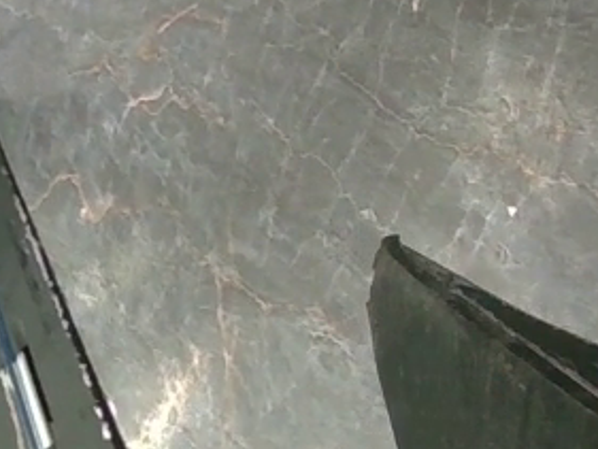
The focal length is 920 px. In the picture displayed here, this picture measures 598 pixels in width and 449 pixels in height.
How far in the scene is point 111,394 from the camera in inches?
16.47

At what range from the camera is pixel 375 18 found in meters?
0.315

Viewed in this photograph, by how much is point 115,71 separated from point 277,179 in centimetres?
16.1

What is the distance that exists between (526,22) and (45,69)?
1.170ft

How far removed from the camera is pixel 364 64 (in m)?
0.317

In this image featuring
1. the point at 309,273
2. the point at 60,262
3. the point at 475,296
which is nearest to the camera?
the point at 475,296

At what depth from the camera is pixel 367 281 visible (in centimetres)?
30.2

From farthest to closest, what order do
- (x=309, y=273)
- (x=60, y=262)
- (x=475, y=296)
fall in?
(x=60, y=262)
(x=309, y=273)
(x=475, y=296)

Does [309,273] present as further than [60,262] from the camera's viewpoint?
No

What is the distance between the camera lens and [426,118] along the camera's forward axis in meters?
0.292

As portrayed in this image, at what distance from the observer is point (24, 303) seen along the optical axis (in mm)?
514

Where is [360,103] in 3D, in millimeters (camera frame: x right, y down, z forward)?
(19, -41, 316)

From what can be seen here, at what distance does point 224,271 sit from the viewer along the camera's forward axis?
1.195 ft

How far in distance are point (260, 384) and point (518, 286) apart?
0.113m

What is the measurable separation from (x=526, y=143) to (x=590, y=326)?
0.170ft

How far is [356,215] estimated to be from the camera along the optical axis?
0.310 m

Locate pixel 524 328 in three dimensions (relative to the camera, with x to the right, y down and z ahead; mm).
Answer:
(25, 12, 112)

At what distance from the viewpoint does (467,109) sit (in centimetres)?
28.0

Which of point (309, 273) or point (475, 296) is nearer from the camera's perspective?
point (475, 296)

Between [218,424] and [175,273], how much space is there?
7.1 centimetres

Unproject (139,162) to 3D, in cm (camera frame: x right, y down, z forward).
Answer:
(-7.7, -2.9, 43.3)

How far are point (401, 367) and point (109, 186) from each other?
0.335 metres
